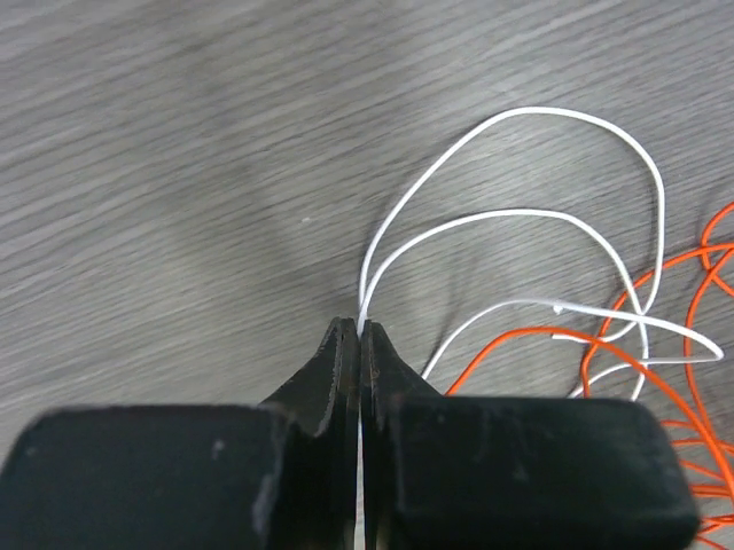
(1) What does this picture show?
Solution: A dark two-fingered gripper is closed around a white cord above a grey wood-grain surface, with more white and orange cord lying loosely to the right.
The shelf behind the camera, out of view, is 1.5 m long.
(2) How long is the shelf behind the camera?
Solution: 1.5 m
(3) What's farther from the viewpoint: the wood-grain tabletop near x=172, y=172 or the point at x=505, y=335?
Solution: the point at x=505, y=335
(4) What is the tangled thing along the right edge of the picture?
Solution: It is a tangle of thin orange cord.
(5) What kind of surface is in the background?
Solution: A grey wood-grain surface
